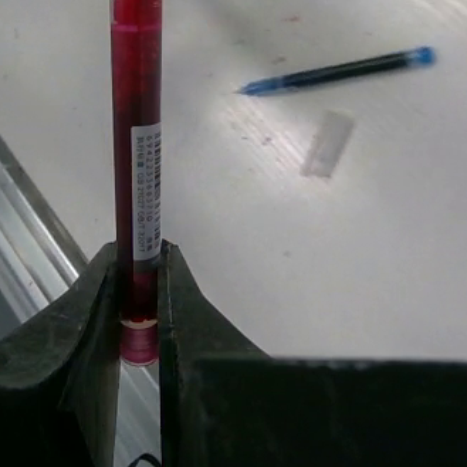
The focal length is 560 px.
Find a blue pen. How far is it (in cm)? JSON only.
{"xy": [423, 56], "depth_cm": 30.7}
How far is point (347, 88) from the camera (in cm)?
33.5
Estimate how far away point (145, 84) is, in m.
0.10
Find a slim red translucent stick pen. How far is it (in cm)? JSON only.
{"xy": [136, 108], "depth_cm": 10.5}
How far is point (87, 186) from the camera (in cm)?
46.2
